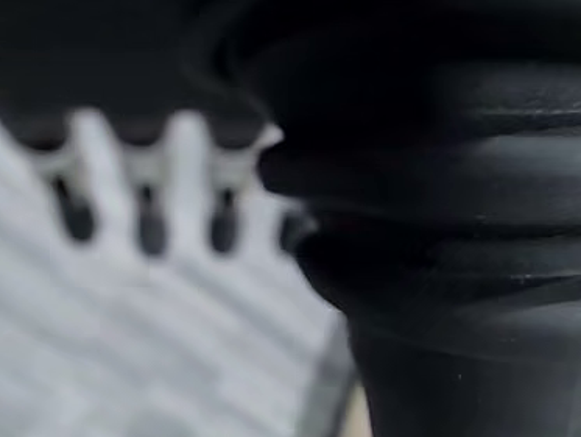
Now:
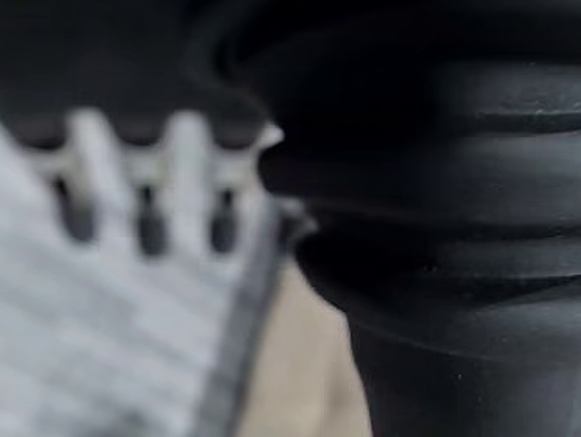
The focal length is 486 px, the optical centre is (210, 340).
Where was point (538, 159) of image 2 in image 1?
on the gripper
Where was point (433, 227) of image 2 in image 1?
on the gripper
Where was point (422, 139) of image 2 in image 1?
on the gripper
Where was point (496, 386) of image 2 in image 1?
on the gripper
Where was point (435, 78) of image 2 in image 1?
on the gripper
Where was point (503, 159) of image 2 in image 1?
on the gripper
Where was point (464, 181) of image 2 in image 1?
on the gripper
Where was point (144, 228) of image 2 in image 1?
on the gripper
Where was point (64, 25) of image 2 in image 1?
on the gripper
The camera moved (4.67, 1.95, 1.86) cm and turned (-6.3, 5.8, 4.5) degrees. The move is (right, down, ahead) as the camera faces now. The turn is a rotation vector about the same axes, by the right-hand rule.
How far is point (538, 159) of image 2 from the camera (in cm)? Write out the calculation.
Same point in image 1: it moves with the camera, so can't triangulate
Estimated depth ≈ 5.4 cm
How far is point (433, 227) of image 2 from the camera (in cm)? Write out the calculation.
Same point in image 1: it moves with the camera, so can't triangulate
Estimated depth ≈ 6.3 cm
